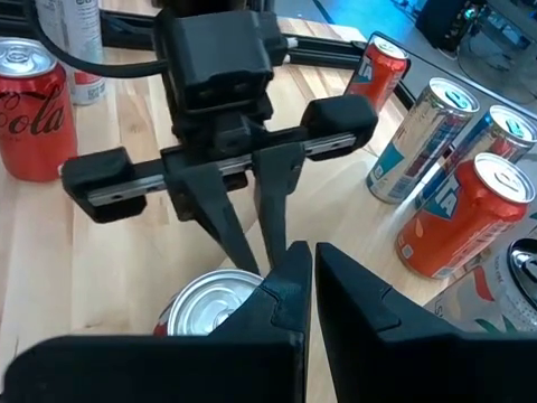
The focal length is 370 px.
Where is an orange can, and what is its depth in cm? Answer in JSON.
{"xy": [478, 205], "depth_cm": 28.8}
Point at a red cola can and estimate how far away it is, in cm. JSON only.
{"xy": [17, 72], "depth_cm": 27.9}
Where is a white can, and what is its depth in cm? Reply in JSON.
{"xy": [69, 18], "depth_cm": 36.5}
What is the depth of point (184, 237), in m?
0.368
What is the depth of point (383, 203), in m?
0.420
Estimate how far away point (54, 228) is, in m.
0.335
